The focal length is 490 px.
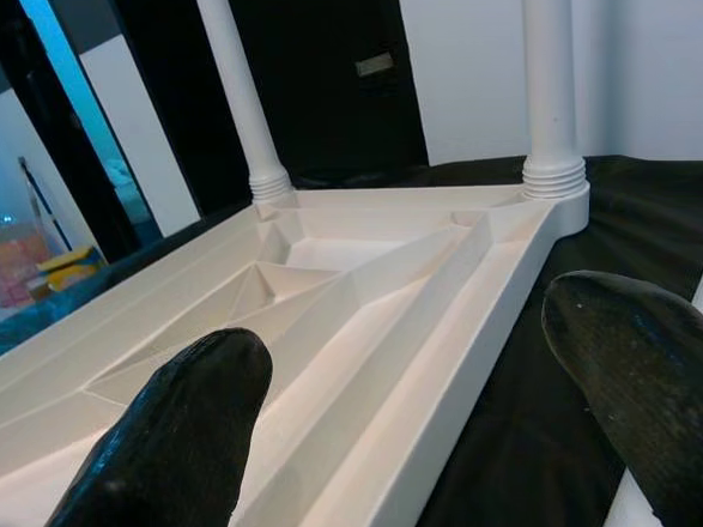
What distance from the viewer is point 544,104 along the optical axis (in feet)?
1.216

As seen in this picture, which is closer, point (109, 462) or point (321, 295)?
point (109, 462)

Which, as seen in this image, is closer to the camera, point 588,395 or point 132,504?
point 132,504

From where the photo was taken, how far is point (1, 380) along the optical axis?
0.361 meters

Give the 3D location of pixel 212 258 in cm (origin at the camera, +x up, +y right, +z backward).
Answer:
(0.5, -13.9, -48.7)

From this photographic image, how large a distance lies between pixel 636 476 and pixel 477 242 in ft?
1.014

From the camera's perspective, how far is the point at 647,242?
35.8 cm

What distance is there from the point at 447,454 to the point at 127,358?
0.946 feet

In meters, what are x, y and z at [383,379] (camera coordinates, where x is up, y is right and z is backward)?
(-0.063, 0.018, -0.265)

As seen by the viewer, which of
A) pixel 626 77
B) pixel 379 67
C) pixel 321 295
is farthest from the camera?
pixel 379 67

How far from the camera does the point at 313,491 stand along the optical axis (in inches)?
8.63

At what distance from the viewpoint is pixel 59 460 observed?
0.306 meters

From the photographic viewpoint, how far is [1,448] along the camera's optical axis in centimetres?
30.3

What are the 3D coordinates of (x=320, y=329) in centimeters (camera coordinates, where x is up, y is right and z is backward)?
(-4.8, -2.2, -34.7)

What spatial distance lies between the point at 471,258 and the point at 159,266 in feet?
0.938

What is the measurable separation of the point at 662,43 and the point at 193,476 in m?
0.572

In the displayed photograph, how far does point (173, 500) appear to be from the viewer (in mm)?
67

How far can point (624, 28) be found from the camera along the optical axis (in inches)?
19.07

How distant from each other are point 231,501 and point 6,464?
11.89 inches

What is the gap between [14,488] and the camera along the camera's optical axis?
11.28 inches

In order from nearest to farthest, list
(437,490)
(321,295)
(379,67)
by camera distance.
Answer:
(437,490)
(321,295)
(379,67)

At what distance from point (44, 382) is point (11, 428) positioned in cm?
6.2

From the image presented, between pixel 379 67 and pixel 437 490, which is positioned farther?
pixel 379 67
